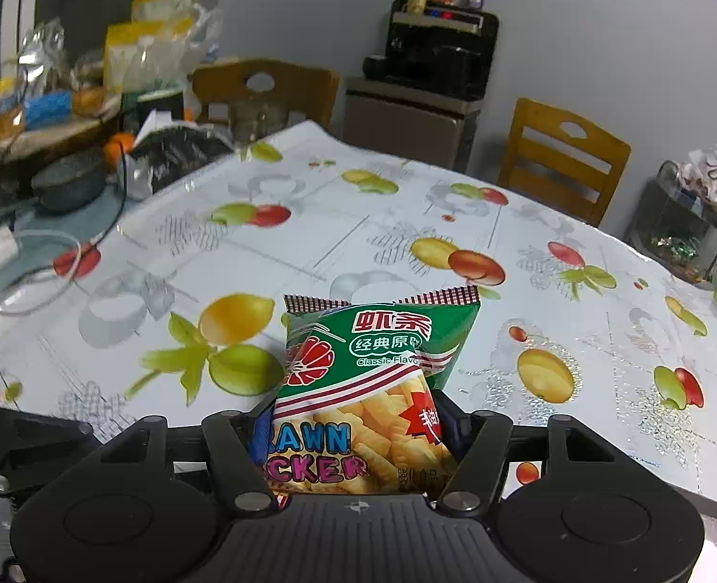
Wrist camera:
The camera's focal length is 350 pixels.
3D distance between the green prawn cracker bag at (x=375, y=367) and the fruit-print tablecloth at (x=304, y=234) - 26.6 centimeters
front-most of the green prawn cracker bag at (x=375, y=367), the fruit-print tablecloth at (x=304, y=234) - the green prawn cracker bag
viewer distance to point (x=421, y=208) - 43.3 centimeters
3D distance between point (x=338, y=49) and point (x=332, y=473) - 159.0 centimeters
point (x=295, y=15) to point (x=576, y=259) straight line - 135.9 centimeters
point (x=338, y=49) depth from viewpoint - 125.3 centimeters
